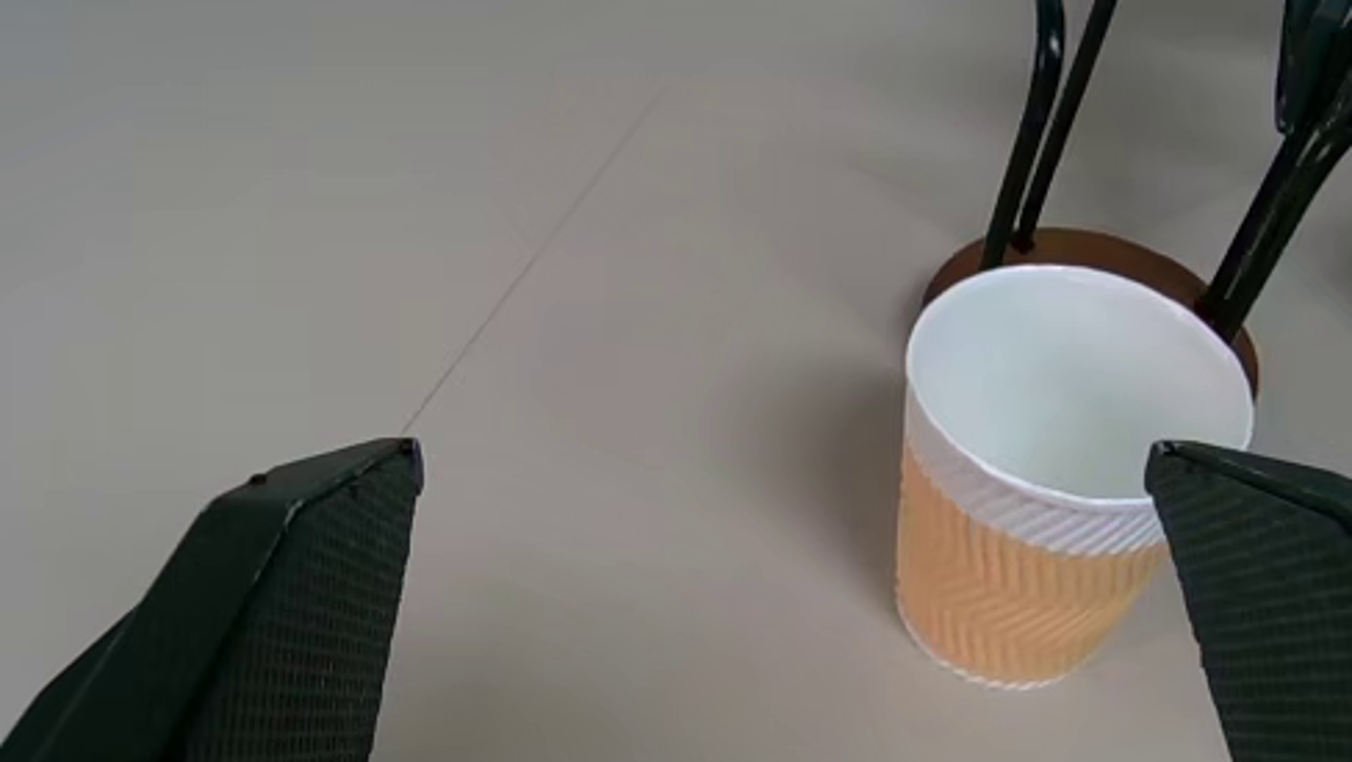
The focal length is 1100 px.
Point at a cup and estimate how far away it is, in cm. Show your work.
Location: (1048, 375)
Edges: (908, 628), (1147, 289)
Span in pixels = √((1147 - 908)² + (628 - 289)²) = 415 px
Real span ≈ 10.1 cm
Distance from the camera = focal length · real span / span in pixels = 1100 · 10.1 / 415 = 26.8 cm
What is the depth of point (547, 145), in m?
0.45
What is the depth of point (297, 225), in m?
0.42
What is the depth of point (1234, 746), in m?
0.09
